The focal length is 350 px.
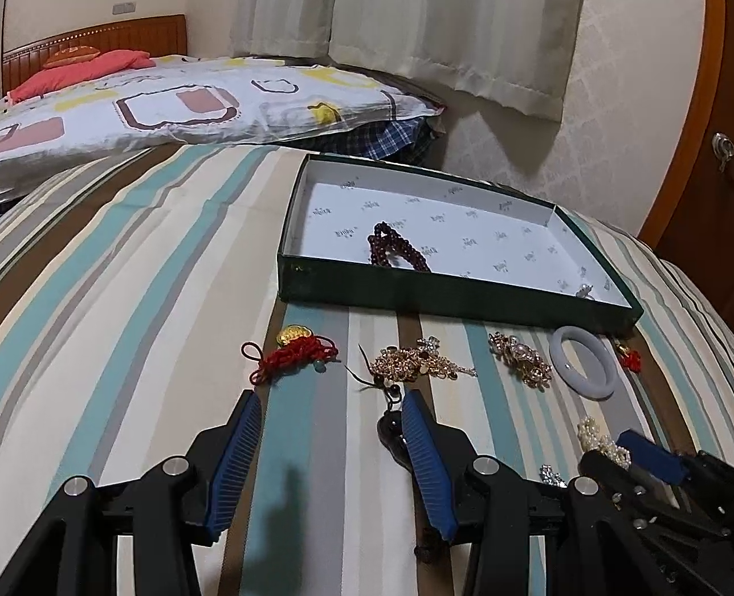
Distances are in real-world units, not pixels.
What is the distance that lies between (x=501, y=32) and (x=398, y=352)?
982 mm

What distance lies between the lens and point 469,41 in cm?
80.4

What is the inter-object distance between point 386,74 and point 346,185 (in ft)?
3.043

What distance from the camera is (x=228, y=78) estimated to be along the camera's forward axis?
2.441 ft

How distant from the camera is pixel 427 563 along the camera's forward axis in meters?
0.120

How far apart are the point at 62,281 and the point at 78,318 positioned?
0.057 metres

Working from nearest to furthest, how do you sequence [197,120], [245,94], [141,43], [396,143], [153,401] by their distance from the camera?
[153,401], [197,120], [245,94], [396,143], [141,43]

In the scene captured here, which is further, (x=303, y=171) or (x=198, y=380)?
(x=303, y=171)

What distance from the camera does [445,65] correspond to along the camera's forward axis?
873mm

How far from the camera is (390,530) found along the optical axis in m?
0.131

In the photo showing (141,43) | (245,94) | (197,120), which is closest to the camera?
(197,120)

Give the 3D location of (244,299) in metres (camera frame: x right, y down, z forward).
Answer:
(-0.081, 0.001, 0.223)

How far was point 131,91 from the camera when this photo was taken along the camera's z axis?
0.611 metres

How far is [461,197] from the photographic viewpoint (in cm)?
41.0

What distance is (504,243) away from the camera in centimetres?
36.6

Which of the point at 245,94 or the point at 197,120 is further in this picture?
the point at 245,94

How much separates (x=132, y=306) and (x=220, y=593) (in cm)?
18.3

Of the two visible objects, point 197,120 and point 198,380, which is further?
point 197,120

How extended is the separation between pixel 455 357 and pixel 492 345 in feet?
0.107

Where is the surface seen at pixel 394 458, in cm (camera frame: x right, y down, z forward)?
(1.5, 7.8, 15.9)

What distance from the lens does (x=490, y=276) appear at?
0.304 meters

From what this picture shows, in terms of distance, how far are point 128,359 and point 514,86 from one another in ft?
3.305

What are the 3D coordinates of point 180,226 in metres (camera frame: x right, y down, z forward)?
(-0.164, -0.065, 0.276)
